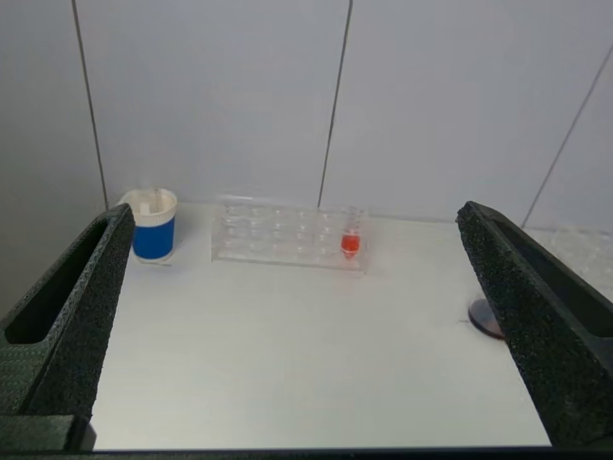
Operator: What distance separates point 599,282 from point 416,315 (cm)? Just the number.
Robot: 31
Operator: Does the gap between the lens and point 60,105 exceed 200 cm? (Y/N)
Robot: N
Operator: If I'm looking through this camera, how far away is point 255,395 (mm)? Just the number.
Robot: 447
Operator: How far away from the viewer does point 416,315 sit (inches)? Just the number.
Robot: 23
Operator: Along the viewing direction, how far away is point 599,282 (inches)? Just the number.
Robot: 26
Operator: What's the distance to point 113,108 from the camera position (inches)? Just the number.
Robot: 26
